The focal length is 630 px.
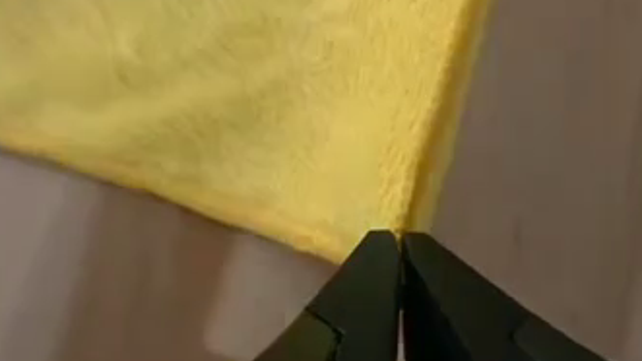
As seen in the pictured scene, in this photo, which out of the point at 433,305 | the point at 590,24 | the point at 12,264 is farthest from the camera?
the point at 590,24

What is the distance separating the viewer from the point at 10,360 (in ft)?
0.489

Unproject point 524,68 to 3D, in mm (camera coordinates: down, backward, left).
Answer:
(-31, -171, -57)

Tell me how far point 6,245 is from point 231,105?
0.063 meters

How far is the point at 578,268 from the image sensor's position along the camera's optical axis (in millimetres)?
164

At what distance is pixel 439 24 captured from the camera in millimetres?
168

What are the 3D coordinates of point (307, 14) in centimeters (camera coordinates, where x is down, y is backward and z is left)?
(-4.4, -16.6, 0.3)

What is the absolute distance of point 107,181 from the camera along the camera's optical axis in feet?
0.513

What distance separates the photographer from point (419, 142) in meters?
0.163

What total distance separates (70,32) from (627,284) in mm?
159

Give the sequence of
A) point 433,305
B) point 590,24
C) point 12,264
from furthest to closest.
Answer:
1. point 590,24
2. point 12,264
3. point 433,305

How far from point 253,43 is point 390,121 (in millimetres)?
41

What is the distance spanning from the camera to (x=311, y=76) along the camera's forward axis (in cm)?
16.3

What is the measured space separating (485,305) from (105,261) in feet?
0.347

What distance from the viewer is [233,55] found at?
0.534ft

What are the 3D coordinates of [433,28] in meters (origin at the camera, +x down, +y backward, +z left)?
(-0.041, -0.168, -0.031)

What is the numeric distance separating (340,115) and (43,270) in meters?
0.081

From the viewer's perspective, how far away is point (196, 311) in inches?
6.07

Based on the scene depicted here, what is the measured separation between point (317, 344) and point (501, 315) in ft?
0.073

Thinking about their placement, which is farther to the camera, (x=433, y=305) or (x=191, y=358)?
(x=191, y=358)

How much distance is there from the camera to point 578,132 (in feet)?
0.556

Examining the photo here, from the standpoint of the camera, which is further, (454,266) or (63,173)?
(63,173)
